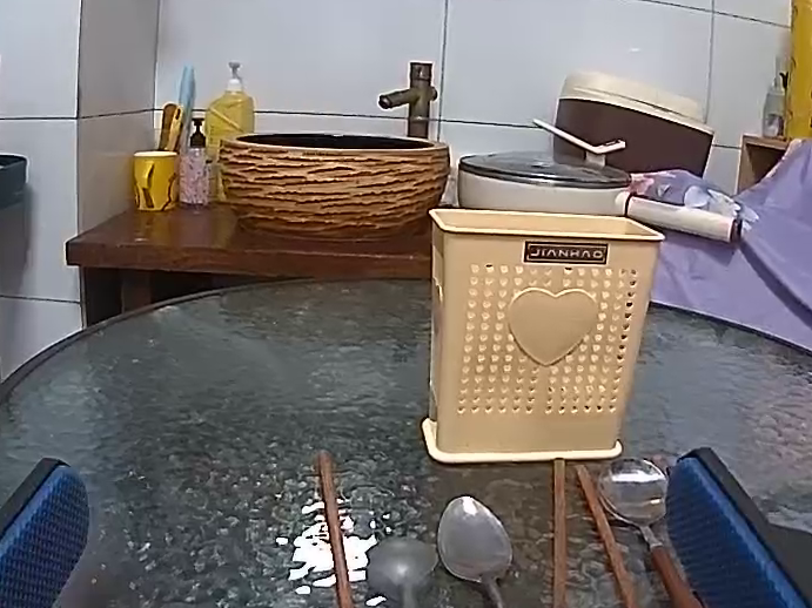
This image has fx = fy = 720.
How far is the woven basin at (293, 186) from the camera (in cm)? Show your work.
Physical size ≈ 35.1 cm
Edge pixels: (223, 183), (444, 187)
Size in pixels = √((444 − 223)² + (187 − 183)²) = 221 px
Distance from the camera = focal length × physical size / size in pixels = 720 × 35.1 / 221 = 114.4 cm
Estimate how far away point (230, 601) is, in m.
0.310
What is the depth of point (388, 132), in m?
1.471
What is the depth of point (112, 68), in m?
1.179
